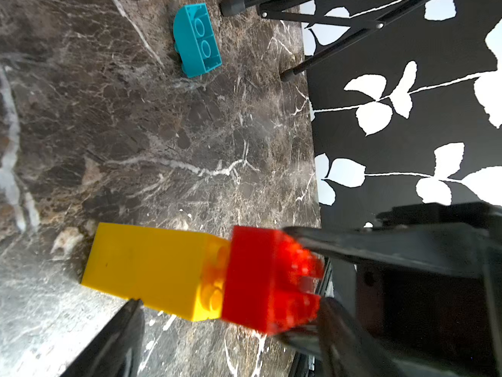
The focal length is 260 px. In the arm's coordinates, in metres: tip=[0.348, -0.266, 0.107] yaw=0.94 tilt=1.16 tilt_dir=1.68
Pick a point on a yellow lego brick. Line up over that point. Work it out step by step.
Yellow lego brick: pixel (158, 266)
Going straight down, the gripper lands at: (202, 303)
Error right in the image ≈ -0.002 m
Error up in the image ≈ 0.012 m
Image right, in the arm's axes = (cos(yaw), sin(yaw)) = (cos(0.94), sin(0.94)) = (0.590, 0.808)
Image up, in the arm's axes = (-sin(yaw), cos(yaw)) = (-0.808, 0.590)
Move = error right × image right + error up × image up = -0.002 × (0.590, 0.808) + 0.012 × (-0.808, 0.590) = (-0.011, 0.005) m
Target = tip + move = (0.348, -0.266) + (-0.011, 0.005) = (0.337, -0.261) m
Distance to move = √((-0.011)² + 0.005²) = 0.012 m
Lined up before moving (within 0.02 m)? 0.012 < 0.02, so yes
